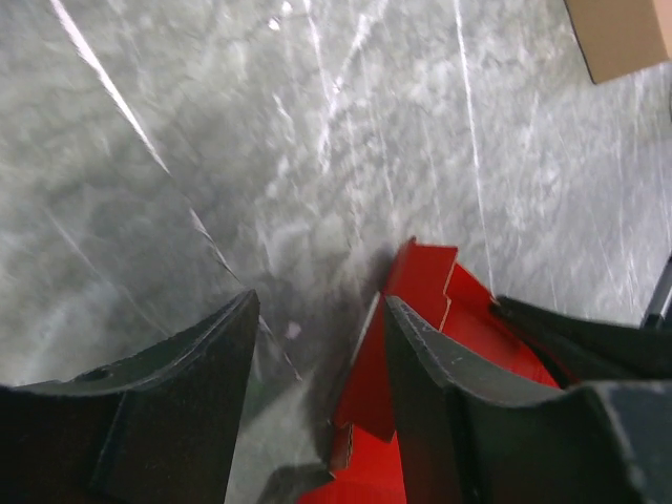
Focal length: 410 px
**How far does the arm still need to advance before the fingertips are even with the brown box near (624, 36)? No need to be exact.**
24 centimetres

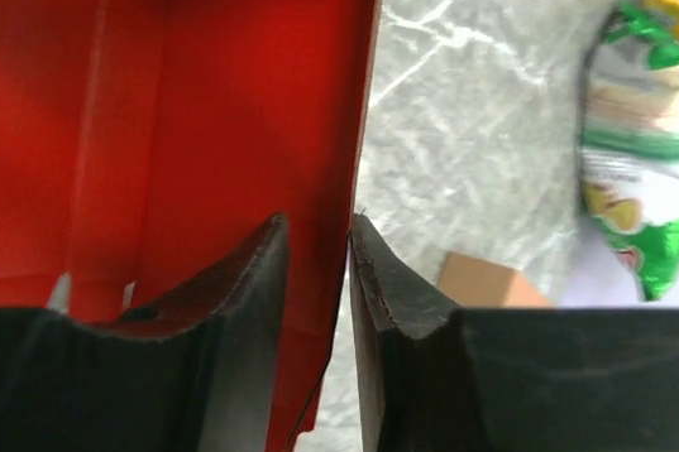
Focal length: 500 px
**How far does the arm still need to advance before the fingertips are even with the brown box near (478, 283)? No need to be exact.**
7 centimetres

